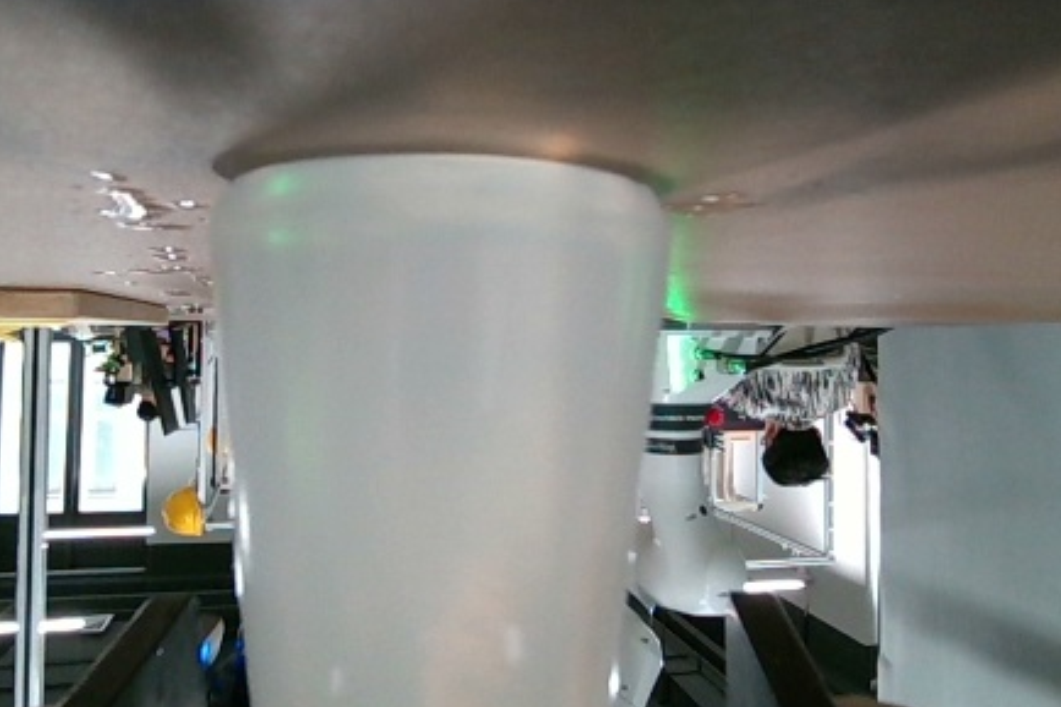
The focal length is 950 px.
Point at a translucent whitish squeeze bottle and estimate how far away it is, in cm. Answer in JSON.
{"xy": [438, 480], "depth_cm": 11.8}
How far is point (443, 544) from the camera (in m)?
0.119
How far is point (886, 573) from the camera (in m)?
2.148
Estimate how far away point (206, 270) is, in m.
0.352
